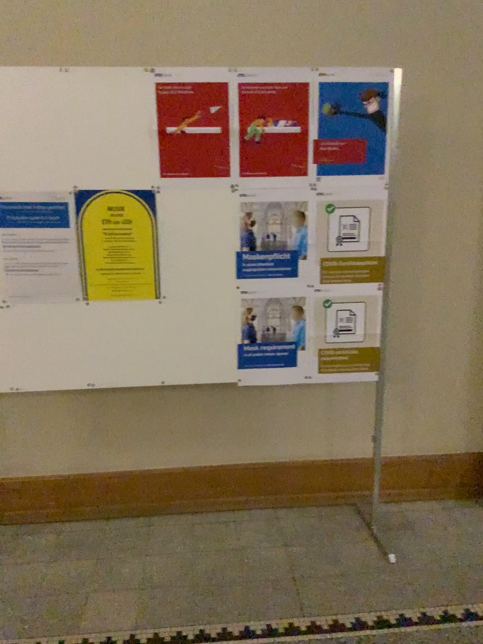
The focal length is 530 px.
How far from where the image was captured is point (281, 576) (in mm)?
2111

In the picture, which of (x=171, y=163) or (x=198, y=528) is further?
(x=198, y=528)

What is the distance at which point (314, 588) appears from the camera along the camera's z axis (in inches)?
80.5

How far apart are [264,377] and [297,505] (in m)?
0.78

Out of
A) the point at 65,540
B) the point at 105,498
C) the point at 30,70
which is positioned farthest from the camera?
the point at 105,498

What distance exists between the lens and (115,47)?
6.97ft

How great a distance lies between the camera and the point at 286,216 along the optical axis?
2.06m

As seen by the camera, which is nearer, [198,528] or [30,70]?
[30,70]

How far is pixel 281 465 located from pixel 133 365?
0.94m

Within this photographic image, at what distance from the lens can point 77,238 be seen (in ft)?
6.59

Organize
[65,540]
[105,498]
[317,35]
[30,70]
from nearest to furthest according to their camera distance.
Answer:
[30,70], [317,35], [65,540], [105,498]

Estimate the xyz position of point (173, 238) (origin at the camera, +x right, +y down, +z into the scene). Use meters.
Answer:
(-0.26, -0.29, 2.04)

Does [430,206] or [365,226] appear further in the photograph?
[430,206]

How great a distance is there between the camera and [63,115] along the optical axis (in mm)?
1907

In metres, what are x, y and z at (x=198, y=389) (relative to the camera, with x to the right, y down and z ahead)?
(-0.19, 0.35, 2.48)

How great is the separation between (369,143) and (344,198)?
0.74 ft

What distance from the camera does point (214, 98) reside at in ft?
6.35

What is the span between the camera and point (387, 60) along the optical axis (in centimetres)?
222

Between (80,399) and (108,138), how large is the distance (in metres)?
1.18

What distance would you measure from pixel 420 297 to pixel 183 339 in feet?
3.70

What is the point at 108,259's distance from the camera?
2035mm

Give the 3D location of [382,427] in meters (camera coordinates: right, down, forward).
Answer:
(0.69, 0.55, 2.60)

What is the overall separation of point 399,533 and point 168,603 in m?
1.05
